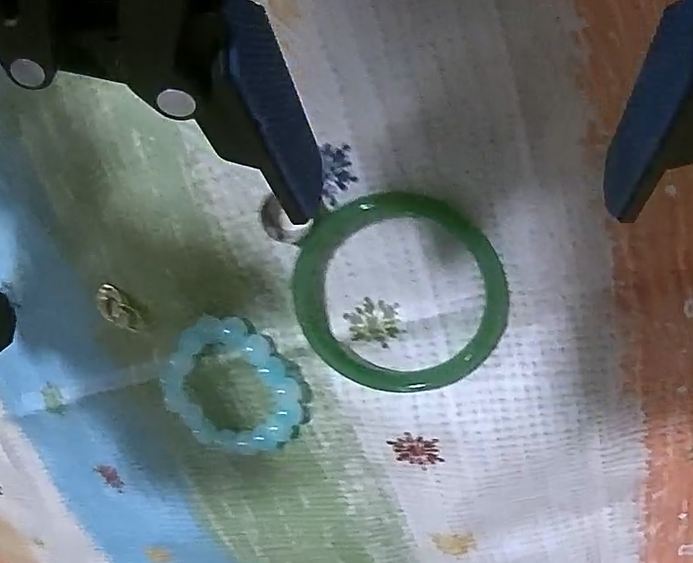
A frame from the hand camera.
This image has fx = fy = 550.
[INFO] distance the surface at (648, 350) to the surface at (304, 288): 12.8 centimeters
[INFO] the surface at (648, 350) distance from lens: 17.3 centimeters
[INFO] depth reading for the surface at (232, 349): 22.3 centimeters
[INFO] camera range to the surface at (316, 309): 20.5 centimeters
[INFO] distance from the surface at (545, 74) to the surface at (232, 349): 15.7 centimeters
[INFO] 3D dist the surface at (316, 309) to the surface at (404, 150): 6.7 centimeters
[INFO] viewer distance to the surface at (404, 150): 17.3 centimeters
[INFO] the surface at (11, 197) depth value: 22.7 centimeters
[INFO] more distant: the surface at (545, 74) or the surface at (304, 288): the surface at (304, 288)
